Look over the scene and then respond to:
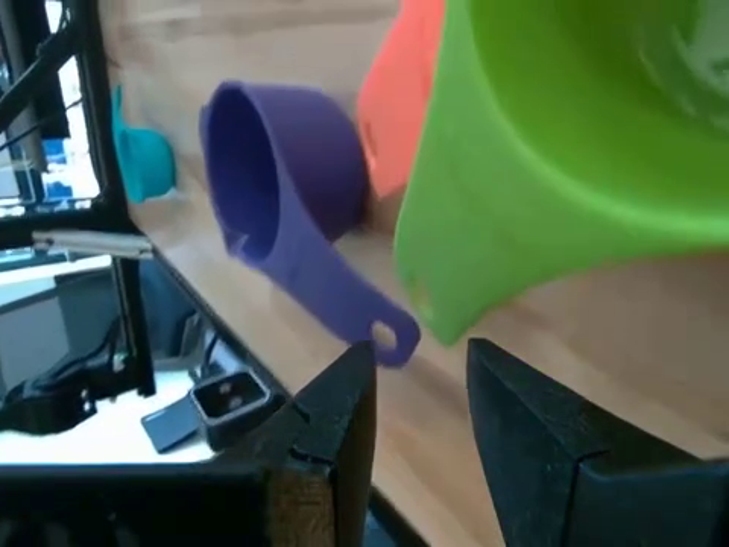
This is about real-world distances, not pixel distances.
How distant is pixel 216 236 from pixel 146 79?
189 millimetres

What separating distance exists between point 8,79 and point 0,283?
9.378 feet

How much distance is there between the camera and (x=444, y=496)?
0.22m

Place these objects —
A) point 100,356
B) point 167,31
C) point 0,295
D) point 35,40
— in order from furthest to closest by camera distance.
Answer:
point 0,295 > point 35,40 > point 100,356 > point 167,31

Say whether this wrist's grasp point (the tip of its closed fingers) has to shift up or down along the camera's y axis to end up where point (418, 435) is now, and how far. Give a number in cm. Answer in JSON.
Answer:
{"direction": "down", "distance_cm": 5.5}

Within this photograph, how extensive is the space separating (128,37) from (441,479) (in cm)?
49.5

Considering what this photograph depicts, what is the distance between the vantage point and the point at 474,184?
0.09 metres

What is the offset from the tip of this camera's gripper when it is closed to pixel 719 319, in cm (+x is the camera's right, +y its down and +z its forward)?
(7.0, -0.8, 0.4)

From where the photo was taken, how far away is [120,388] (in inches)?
29.41

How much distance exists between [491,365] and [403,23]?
7.4 cm

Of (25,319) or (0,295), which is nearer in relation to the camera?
(25,319)

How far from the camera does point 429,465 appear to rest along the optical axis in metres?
0.22

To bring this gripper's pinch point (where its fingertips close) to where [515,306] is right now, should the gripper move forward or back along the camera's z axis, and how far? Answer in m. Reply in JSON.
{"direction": "forward", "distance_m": 0.053}

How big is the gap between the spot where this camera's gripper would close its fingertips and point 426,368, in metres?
0.10

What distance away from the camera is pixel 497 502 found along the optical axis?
0.09 m

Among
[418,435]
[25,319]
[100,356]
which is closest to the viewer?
[418,435]

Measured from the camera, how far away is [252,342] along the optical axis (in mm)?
373

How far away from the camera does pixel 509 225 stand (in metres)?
0.09

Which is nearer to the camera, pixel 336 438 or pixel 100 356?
pixel 336 438

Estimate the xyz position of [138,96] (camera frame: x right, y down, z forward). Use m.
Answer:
(-0.225, -0.177, 0.497)

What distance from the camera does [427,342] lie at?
0.20 metres

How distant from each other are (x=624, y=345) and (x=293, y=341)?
213 mm

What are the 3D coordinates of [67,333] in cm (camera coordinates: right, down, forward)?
(-126.3, 25.6, 212.0)

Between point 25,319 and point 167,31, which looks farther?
point 25,319

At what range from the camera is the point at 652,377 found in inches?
5.08

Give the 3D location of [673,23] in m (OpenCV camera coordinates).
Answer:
(0.063, -0.051, 0.097)

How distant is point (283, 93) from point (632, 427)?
17.4 centimetres
